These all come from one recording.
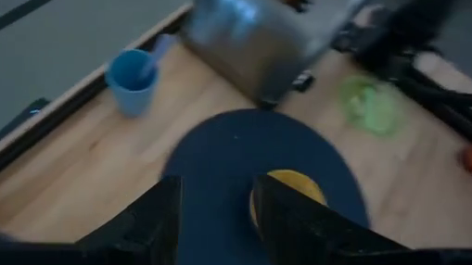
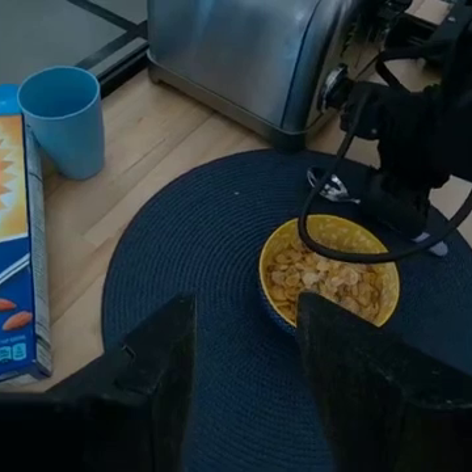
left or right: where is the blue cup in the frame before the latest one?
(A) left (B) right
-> (A) left
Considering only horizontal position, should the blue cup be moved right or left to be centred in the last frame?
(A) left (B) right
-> (B) right
